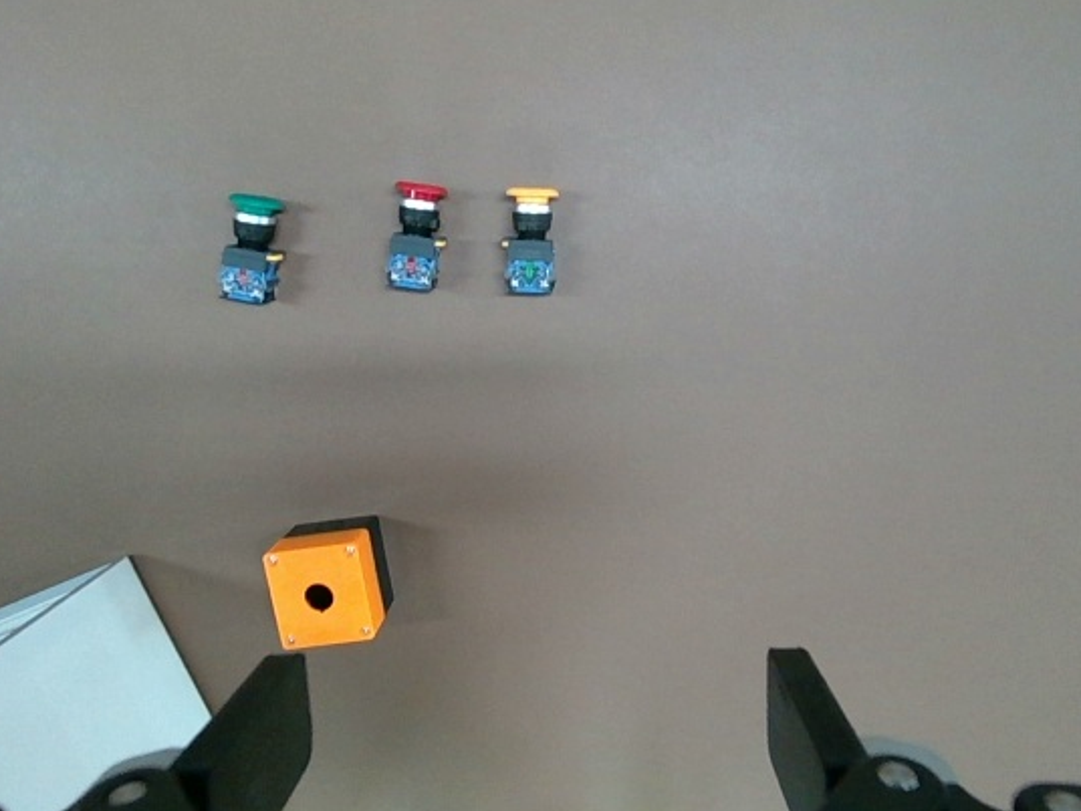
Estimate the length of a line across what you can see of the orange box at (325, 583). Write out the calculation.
Physical span ≈ 8.7 cm
Edge pixels: (271, 595), (388, 571)
Span in pixels = sqrt((388 - 271)^2 + (595 - 571)^2) = 119 px
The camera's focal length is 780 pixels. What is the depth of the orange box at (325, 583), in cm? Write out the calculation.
Distance = focal length * physical span / span in pixels = 780 * 8.7 / 119 = 57.0 cm
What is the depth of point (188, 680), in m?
0.65
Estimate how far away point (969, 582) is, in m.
0.64
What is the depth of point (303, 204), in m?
0.59
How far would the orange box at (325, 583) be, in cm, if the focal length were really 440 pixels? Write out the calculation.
Distance = focal length * physical span / span in pixels = 440 * 8.7 / 119 = 32.2 cm
